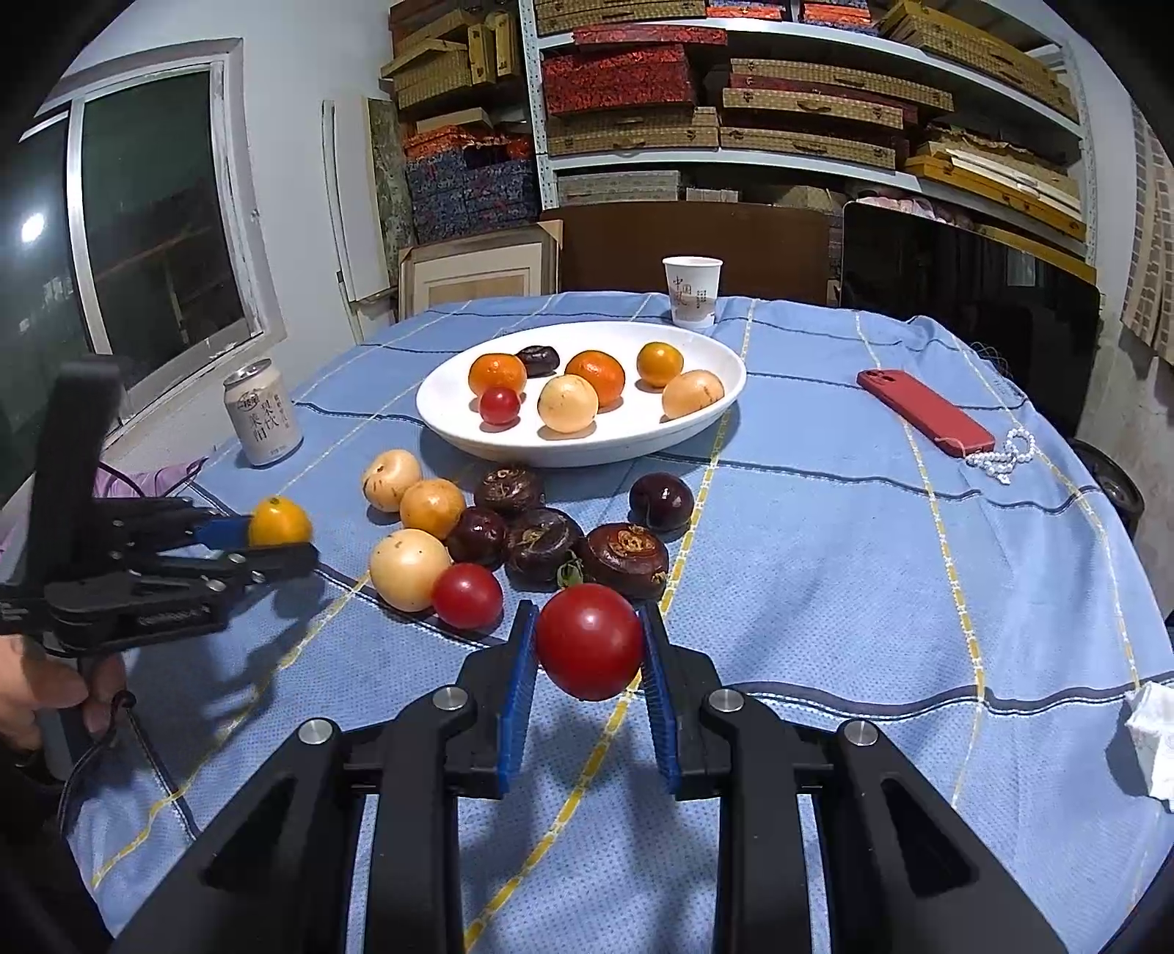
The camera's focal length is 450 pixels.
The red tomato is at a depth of 10.7cm.
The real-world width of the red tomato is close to 3.0cm.
